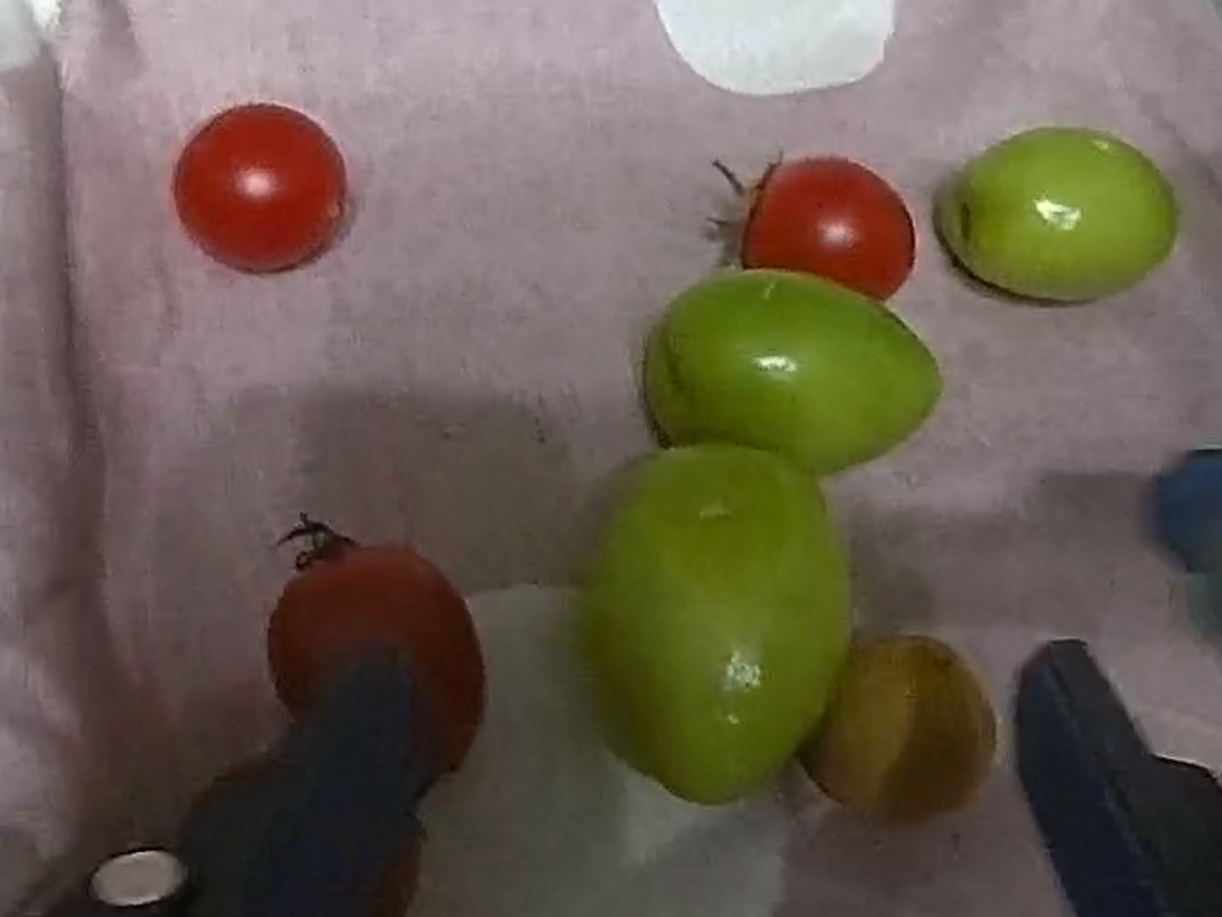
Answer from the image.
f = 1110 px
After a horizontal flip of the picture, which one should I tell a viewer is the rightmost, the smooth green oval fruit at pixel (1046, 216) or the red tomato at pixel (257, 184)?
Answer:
the red tomato
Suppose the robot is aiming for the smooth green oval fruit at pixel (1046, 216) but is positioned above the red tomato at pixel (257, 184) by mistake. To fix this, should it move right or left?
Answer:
right
